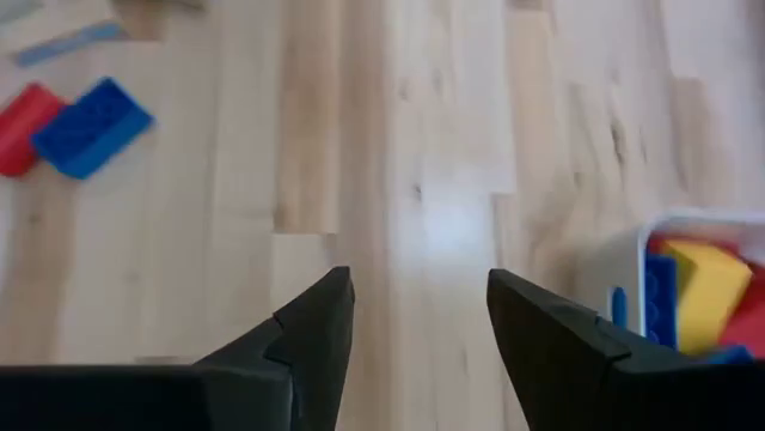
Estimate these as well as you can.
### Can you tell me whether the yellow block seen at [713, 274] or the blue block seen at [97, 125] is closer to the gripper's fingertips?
the yellow block

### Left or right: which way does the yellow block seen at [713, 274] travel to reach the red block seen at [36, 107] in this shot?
left

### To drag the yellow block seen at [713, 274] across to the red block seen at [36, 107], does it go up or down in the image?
up

